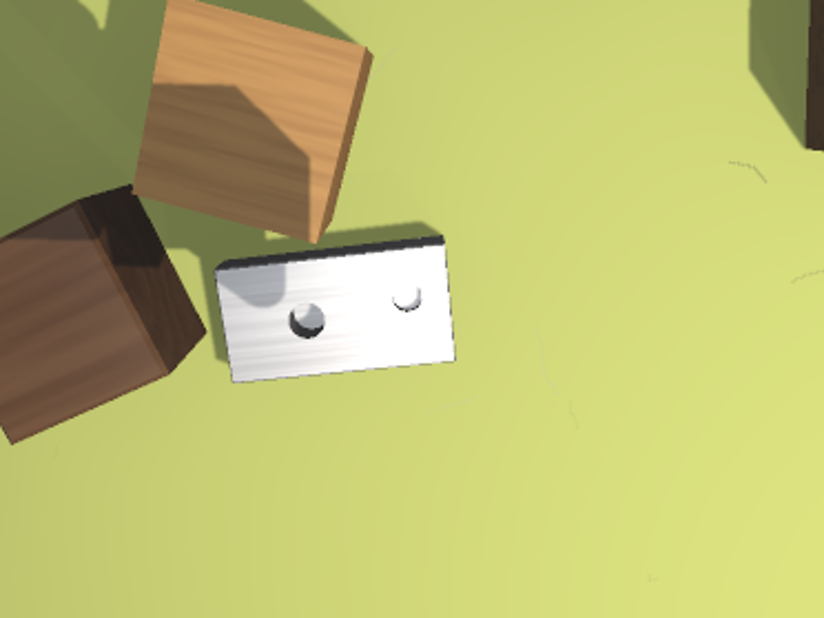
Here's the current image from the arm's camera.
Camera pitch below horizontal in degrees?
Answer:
78°
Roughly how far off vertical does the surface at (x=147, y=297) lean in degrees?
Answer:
0°
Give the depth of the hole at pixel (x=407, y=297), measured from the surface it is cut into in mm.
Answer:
4 mm
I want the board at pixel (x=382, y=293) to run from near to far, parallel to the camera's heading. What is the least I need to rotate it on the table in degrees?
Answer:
84°
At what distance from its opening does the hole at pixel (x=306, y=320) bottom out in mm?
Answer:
12 mm
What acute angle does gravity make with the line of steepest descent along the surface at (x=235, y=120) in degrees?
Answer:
90°
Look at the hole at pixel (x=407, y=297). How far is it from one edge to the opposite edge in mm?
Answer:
8 mm
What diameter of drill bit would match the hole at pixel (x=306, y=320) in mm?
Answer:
10 mm
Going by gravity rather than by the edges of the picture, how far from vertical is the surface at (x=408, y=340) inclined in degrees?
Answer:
90°
